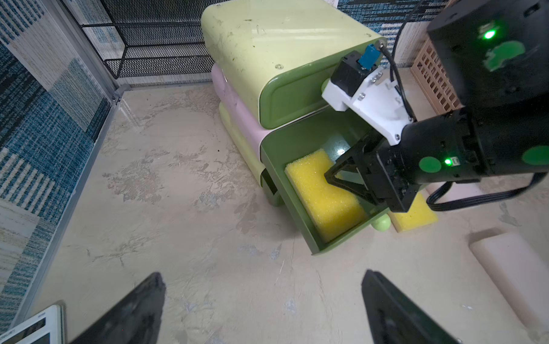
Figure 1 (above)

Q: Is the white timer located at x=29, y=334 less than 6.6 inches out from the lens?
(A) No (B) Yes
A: A
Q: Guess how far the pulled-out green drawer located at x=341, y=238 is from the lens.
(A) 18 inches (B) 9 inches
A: B
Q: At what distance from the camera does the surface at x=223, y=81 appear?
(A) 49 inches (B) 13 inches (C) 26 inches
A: B
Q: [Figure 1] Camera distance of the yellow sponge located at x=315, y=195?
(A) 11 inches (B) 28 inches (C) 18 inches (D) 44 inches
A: A
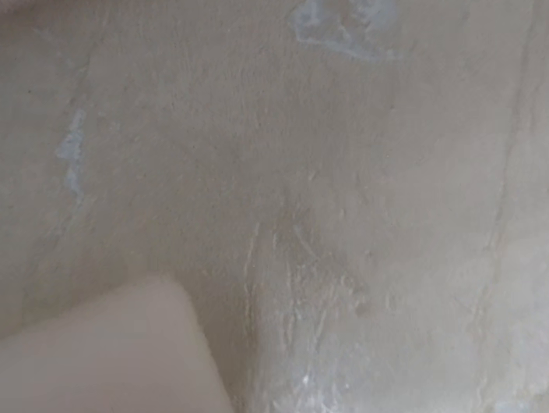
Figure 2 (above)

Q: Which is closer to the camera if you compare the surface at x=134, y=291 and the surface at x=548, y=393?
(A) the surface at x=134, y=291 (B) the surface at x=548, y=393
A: A
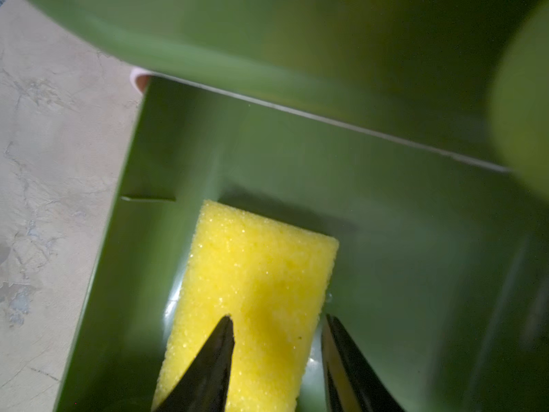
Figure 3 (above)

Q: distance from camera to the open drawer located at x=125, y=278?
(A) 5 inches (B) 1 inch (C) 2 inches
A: A
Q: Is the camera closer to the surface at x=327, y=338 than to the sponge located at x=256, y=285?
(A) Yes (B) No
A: A
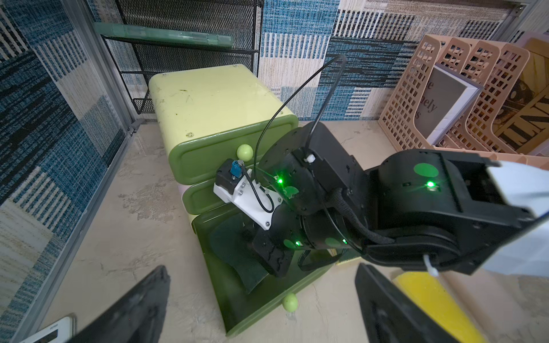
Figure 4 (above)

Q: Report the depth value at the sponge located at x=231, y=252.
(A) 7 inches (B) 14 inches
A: B
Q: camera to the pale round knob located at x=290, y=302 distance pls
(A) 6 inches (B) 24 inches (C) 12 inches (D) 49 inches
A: C
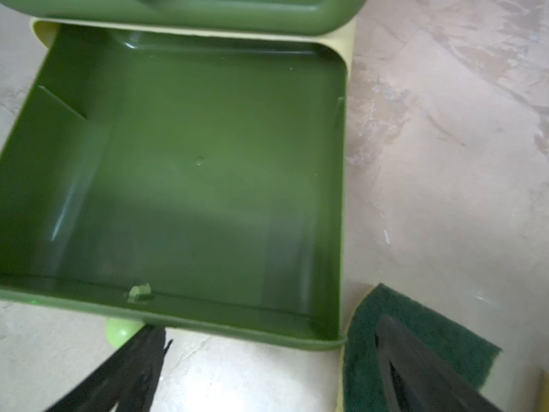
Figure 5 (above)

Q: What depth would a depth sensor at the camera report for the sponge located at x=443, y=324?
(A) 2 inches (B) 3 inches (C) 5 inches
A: C
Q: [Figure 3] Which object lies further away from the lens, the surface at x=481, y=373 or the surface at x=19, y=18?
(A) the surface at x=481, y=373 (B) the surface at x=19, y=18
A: B
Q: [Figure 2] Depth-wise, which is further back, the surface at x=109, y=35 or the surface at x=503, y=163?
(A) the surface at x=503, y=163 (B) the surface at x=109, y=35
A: A
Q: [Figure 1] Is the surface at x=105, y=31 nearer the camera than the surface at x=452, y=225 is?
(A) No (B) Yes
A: A
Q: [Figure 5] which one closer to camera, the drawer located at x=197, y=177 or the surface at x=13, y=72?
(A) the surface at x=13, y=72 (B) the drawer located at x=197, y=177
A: B
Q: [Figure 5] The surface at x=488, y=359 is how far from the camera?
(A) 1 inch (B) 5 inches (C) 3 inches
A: B
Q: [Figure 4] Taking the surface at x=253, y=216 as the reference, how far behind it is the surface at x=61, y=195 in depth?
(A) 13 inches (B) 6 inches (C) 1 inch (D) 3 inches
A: B
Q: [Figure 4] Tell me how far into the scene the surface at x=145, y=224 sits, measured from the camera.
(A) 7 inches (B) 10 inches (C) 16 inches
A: C
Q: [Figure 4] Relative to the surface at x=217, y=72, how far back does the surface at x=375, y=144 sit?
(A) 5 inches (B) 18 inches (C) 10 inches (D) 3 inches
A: C
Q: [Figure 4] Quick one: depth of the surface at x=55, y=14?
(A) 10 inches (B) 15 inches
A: B
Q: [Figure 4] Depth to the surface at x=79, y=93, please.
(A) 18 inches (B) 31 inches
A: A
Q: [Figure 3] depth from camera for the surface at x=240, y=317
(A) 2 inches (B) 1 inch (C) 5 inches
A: C
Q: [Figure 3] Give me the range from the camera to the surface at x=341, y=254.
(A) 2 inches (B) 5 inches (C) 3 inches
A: B
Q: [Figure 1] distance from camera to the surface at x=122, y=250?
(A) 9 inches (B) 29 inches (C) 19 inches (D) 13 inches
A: D
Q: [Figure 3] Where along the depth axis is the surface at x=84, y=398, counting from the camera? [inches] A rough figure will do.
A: 4 inches
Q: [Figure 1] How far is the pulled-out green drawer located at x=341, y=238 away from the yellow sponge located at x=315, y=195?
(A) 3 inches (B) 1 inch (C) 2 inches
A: A
